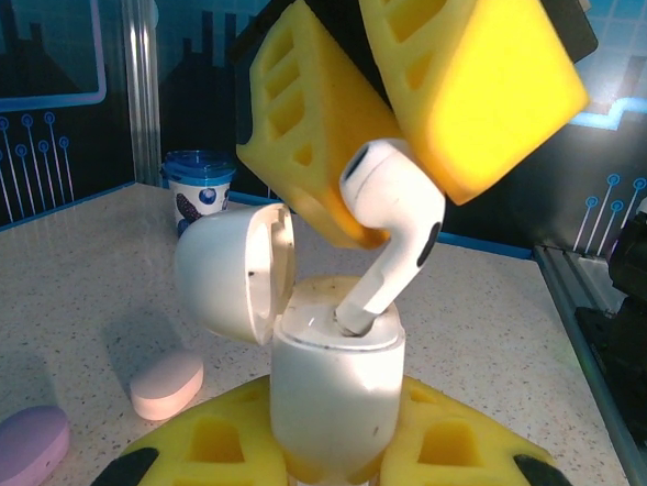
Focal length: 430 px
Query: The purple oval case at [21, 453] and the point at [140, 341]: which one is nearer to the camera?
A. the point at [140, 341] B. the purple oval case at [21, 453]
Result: B
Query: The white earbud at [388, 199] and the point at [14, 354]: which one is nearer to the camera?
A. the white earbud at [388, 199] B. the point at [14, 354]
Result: A
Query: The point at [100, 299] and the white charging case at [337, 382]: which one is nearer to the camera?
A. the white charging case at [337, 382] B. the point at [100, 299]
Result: A
